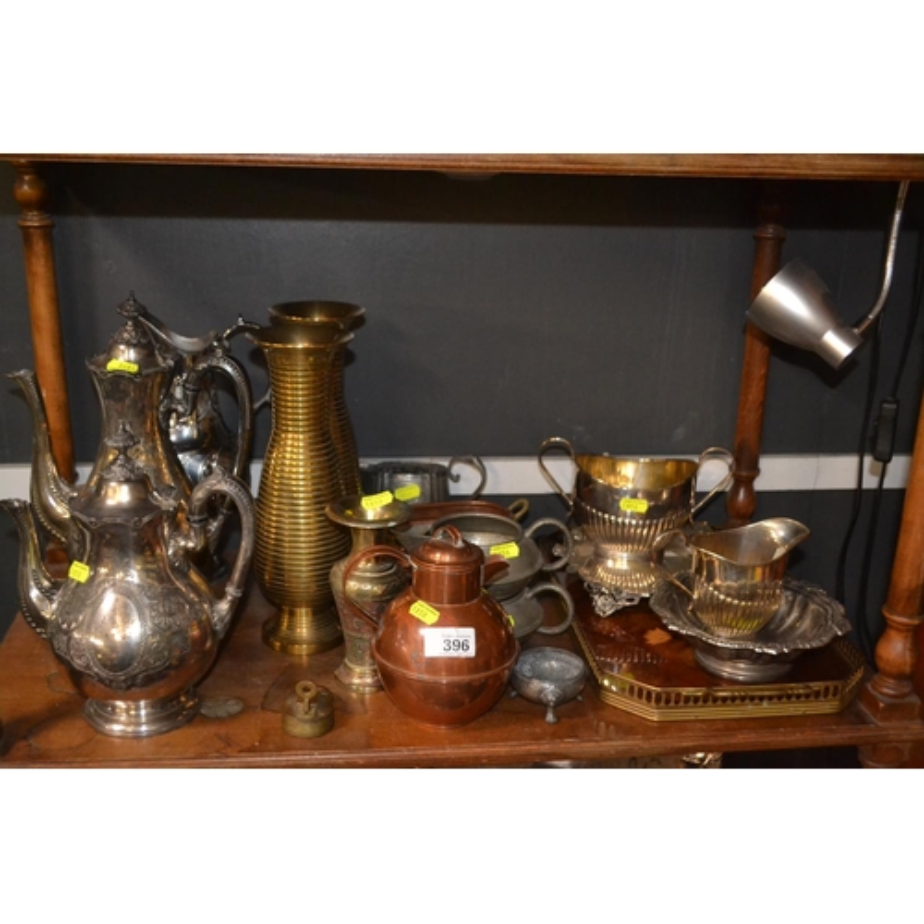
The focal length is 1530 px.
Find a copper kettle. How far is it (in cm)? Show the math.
Location: (442, 632)
Opposite edges: (435, 531), (451, 727)
Span in pixels = √((451 − 435)² + (727 − 531)²) = 197 px
Physical span ≈ 14.6 cm
Distance from the camera = focal length × physical span ÷ span in pixels = 1530 × 14.6 ÷ 197 = 113.4 cm
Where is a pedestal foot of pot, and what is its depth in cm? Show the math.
Location: (141, 716)
Opposite edges: (87, 719), (198, 710)
Span in pixels = √((198 − 87)² + (719 − 710)²) = 111 px
Physical span ≈ 8.4 cm
Distance from the camera = focal length × physical span ÷ span in pixels = 1530 × 8.4 ÷ 111 = 115.8 cm
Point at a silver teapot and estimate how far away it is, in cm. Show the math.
Location: (119, 407)
Opposite edges: (119, 307), (207, 573)
Span in pixels = √((207 − 119)² + (573 − 307)²) = 280 px
Physical span ≈ 22.1 cm
Distance from the camera = focal length × physical span ÷ span in pixels = 1530 × 22.1 ÷ 280 = 120.8 cm
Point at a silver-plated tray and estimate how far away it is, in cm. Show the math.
Location: (767, 644)
Opposite edges: (662, 621), (849, 631)
Span in pixels = √((849 − 662)² + (631 − 621)²) = 187 px
Physical span ≈ 14.8 cm
Distance from the camera = focal length × physical span ÷ span in pixels = 1530 × 14.8 ÷ 187 = 121.1 cm
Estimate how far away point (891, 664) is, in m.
1.191
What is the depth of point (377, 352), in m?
1.393
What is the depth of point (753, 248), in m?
1.398
